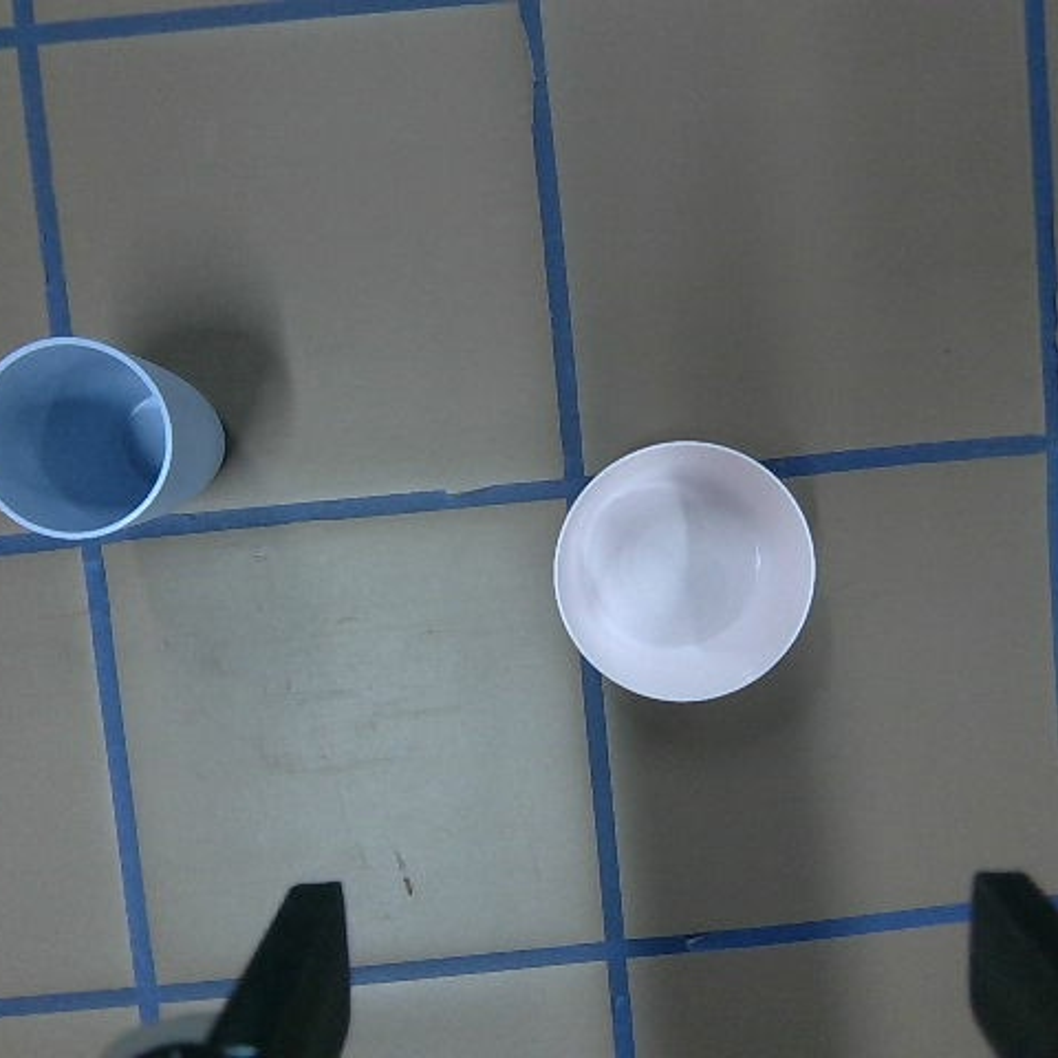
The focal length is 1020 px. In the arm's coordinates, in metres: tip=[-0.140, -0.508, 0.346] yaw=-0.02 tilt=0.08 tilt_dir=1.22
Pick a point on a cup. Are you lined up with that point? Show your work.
Cup: pixel (93, 441)
Spot straight below the gripper: (586, 632)
Error right in the image ~ -0.230 m
Error up in the image ~ 0.094 m
Image right, in the arm's axes = (cos(yaw), sin(yaw)) = (cos(-0.02), sin(-0.02)) = (1.000, -0.020)
Image up, in the arm's axes = (-sin(yaw), cos(yaw)) = (0.020, 1.000)
Move = error right * image right + error up * image up = -0.230 * (1.000, -0.020) + 0.094 * (0.020, 1.000) = (-0.228, 0.099) m
Target = tip + move = (-0.140, -0.508) + (-0.228, 0.099) = (-0.368, -0.409) m
Length of the move = sqrt((-0.228)**2 + 0.099**2) = 0.249 m
Lined up (within 0.02 m)? 0.249 >= 0.02, so no
